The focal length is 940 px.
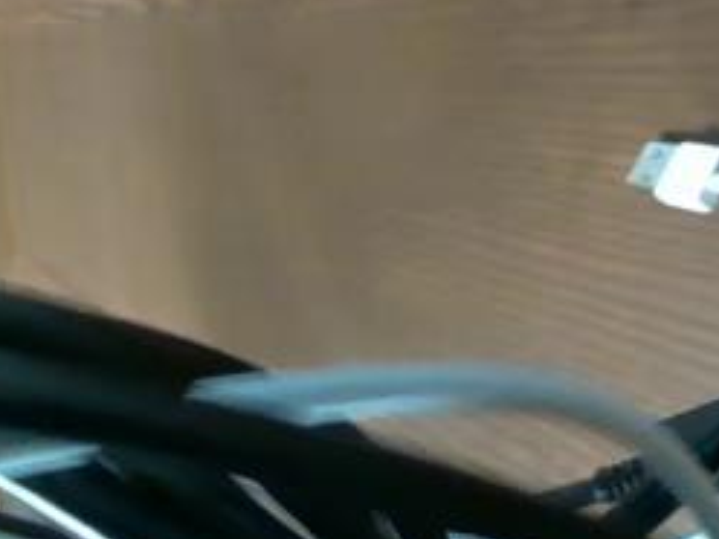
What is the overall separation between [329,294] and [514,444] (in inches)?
5.22

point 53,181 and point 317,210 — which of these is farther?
point 53,181

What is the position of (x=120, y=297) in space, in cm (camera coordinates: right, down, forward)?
(-15.3, 1.9, 62.7)

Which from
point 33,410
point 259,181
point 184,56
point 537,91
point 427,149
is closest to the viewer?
point 33,410

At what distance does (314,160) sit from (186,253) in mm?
159

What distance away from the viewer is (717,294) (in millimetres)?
206

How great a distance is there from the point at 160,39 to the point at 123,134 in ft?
0.305

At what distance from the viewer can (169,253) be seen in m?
0.531

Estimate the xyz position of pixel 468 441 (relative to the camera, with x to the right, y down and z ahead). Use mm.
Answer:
(32, 51, 271)

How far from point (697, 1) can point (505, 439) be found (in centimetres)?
12.3

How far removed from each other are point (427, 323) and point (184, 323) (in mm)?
244

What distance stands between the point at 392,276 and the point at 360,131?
0.052 m

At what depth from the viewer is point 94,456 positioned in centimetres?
8.0

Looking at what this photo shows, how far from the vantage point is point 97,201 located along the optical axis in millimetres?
650

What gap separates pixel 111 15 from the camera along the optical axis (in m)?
0.573

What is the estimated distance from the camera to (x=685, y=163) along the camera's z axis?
0.209m

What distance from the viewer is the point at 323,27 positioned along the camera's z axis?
0.351 m

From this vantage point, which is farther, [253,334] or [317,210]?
[253,334]

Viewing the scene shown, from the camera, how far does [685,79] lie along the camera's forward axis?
0.209 meters

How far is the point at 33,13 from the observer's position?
735mm

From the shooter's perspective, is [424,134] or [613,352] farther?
[424,134]

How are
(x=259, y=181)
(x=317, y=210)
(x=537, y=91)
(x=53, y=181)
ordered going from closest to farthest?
1. (x=537, y=91)
2. (x=317, y=210)
3. (x=259, y=181)
4. (x=53, y=181)

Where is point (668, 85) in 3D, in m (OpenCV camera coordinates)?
(0.071, -0.042, 0.214)
